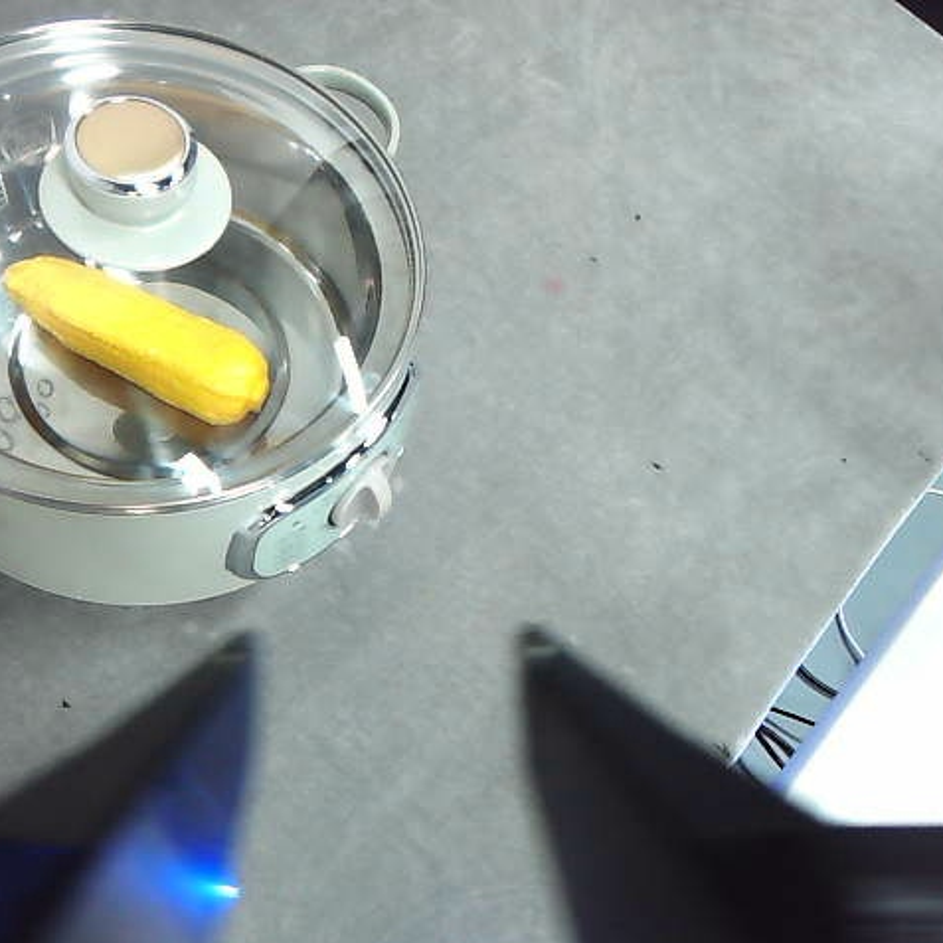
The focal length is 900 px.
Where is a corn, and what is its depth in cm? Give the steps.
Pixel: (141, 337)
Opposite edges: (3, 279), (267, 396)
Apparent span = sqrt((267 - 3)^2 + (396 - 279)^2) = 289 px
True span ≈ 13.7 cm
Depth = focal length * true span / apparent span = 900 * 13.7 / 289 = 42.7 cm
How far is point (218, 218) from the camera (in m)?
0.346
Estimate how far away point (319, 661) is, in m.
0.452
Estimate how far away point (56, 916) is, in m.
0.069
